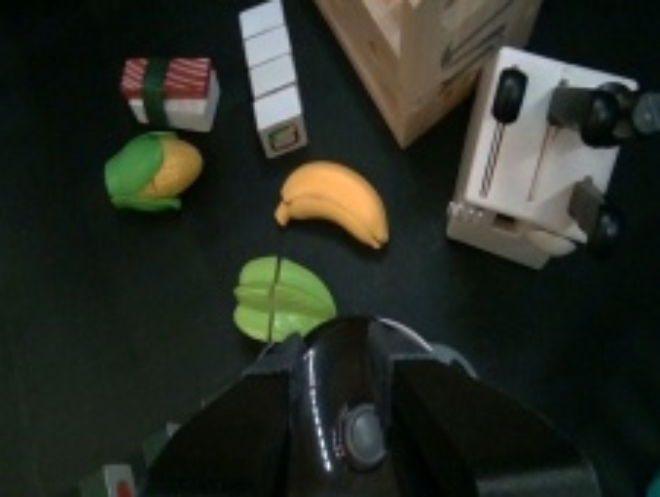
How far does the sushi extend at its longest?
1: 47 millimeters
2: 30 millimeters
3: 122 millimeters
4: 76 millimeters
4
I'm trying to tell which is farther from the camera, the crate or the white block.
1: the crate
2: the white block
2
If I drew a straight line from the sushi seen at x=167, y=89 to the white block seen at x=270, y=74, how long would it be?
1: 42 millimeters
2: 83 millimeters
2
